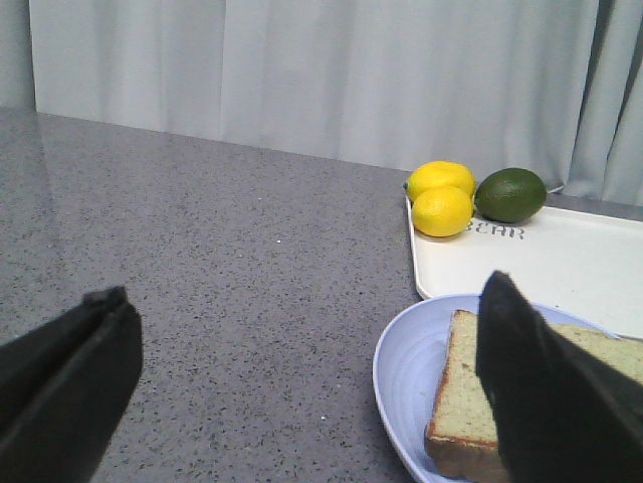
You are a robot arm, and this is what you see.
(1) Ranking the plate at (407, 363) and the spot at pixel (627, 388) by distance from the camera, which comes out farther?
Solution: the plate at (407, 363)
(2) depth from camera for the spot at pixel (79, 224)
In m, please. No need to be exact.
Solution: 0.49 m
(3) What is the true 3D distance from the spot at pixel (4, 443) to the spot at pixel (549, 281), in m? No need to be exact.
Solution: 0.52 m
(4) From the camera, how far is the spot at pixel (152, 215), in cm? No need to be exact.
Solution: 52 cm
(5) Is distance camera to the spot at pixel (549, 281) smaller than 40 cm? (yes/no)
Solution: no
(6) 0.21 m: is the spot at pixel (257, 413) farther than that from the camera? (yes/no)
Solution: yes
